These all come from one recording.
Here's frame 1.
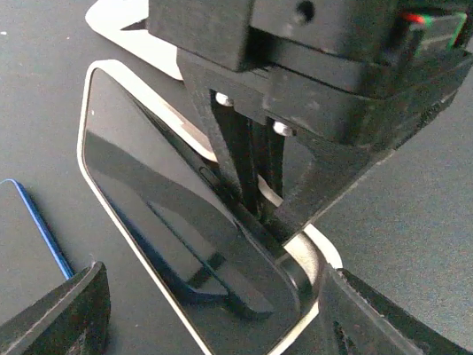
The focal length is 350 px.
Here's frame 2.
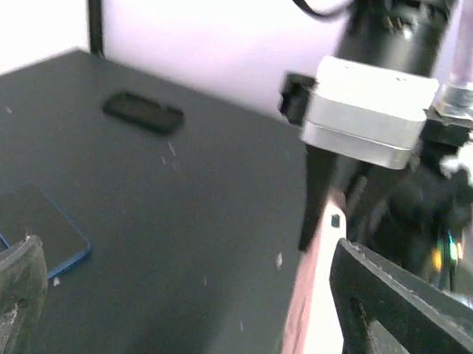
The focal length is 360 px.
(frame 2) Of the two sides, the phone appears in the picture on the left.
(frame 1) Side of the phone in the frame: left.
